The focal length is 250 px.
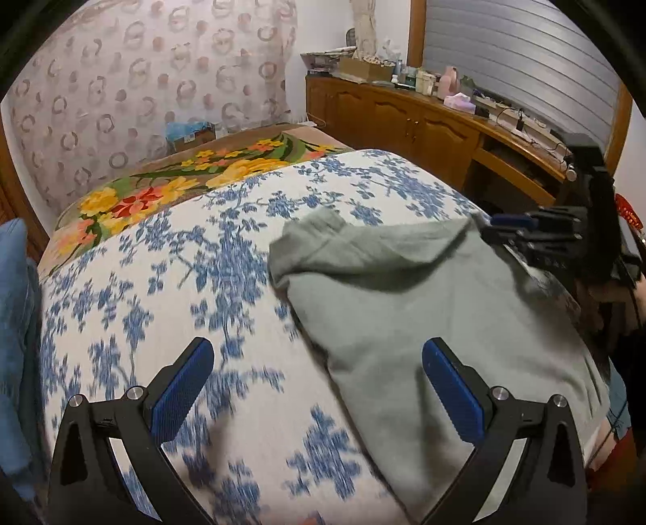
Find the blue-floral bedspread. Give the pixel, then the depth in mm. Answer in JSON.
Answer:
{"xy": [162, 283], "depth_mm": 183}

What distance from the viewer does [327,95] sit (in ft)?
5.252

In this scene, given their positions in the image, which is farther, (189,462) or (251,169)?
(251,169)

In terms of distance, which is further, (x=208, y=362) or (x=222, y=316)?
(x=222, y=316)

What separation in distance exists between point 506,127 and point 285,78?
167.3cm

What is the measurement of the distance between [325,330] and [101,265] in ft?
0.794

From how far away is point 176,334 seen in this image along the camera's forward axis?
155 mm

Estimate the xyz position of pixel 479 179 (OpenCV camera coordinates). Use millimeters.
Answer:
(913, -518, 1121)

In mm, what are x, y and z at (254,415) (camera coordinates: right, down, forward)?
(-36, 83, 124)

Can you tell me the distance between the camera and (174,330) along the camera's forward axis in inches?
6.18

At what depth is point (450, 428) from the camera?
10.6 centimetres

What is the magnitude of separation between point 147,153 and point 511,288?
2075 mm

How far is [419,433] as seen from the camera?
108 millimetres

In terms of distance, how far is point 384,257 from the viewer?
17.4 centimetres

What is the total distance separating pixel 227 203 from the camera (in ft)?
0.831

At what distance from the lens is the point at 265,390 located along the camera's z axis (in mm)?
135

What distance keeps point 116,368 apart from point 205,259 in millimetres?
121

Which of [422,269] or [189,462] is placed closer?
[189,462]
